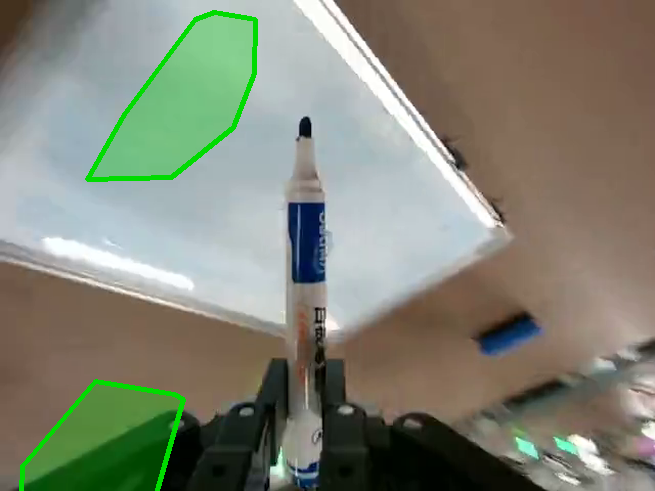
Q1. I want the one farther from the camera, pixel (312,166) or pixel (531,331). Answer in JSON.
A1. {"result": "pixel (531,331)"}

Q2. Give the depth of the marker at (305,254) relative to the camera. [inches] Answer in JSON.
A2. {"result_in": 5.2}

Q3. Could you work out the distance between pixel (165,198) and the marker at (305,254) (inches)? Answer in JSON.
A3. {"result_in": 7.9}

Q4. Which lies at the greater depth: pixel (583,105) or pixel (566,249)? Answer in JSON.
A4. {"result": "pixel (566,249)"}

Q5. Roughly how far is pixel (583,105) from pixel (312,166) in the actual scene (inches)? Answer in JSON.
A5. {"result_in": 12.9}

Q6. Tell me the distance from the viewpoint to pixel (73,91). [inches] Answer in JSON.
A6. {"result_in": 8.6}

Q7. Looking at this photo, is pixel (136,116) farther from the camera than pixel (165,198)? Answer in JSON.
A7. {"result": false}

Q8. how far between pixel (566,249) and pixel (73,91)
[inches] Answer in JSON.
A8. {"result_in": 22.8}

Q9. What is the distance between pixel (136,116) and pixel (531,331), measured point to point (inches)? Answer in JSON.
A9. {"result_in": 27.6}

